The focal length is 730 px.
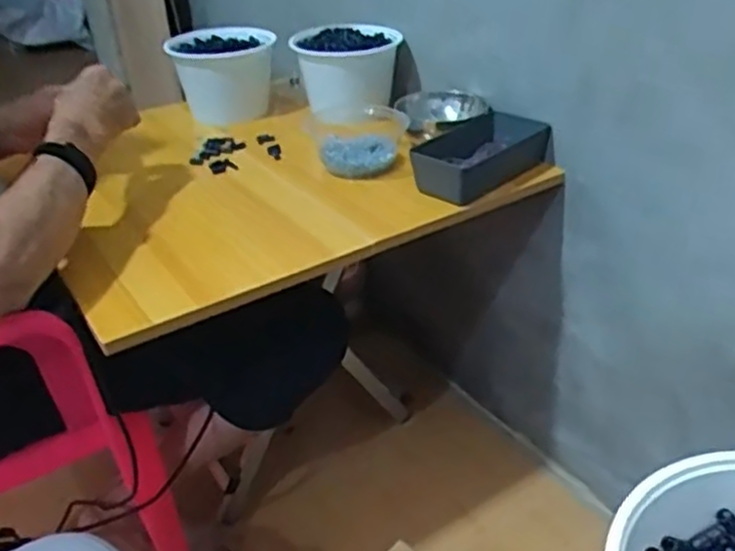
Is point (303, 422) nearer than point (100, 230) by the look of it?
No

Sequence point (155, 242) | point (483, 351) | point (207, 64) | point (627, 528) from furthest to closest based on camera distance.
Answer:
point (483, 351) > point (207, 64) > point (155, 242) > point (627, 528)

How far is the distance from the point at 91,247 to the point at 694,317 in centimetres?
68.6

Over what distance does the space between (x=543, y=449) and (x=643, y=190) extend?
1.716 ft

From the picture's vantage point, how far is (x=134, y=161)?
1.037 meters

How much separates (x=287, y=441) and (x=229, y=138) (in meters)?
0.517

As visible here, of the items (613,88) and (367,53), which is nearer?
(613,88)

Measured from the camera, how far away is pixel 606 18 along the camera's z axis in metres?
0.798

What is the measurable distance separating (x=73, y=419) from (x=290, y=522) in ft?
1.365

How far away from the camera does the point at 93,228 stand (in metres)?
0.803

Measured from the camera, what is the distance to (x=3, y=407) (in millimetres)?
788

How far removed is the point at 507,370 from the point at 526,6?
585 mm

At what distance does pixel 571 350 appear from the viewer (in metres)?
1.042

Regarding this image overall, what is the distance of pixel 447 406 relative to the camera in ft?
4.210

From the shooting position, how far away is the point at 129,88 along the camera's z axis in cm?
214.1

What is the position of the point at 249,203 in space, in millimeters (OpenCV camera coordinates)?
(-150, -91, 926)

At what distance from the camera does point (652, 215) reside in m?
0.840

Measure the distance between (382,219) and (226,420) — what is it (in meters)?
0.319

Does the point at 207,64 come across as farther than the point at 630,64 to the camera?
Yes

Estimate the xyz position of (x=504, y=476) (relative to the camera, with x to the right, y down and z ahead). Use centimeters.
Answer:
(22.0, 32.4, 117.2)

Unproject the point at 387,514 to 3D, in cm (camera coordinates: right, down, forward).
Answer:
(3.2, 37.8, 115.1)

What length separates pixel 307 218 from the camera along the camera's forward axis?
2.999ft

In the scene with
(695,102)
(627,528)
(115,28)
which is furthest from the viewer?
(115,28)
